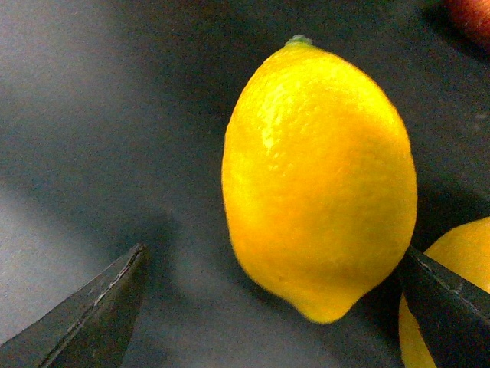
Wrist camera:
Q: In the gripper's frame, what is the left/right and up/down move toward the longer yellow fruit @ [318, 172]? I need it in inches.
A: Move 0.4 inches right and 1.4 inches up.
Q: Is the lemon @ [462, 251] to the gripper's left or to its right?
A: Easy: right.
